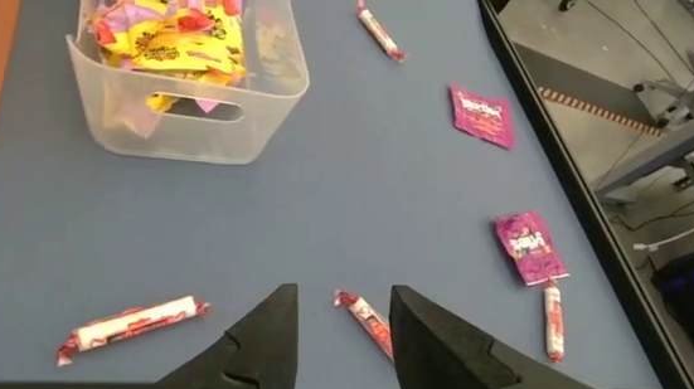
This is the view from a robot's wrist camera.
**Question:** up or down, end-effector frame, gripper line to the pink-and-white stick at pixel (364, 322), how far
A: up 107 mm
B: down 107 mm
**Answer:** B

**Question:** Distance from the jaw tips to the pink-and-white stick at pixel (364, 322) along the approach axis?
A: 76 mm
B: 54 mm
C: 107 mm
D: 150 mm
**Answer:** D

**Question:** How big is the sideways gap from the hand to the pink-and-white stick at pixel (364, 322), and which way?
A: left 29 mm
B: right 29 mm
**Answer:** B

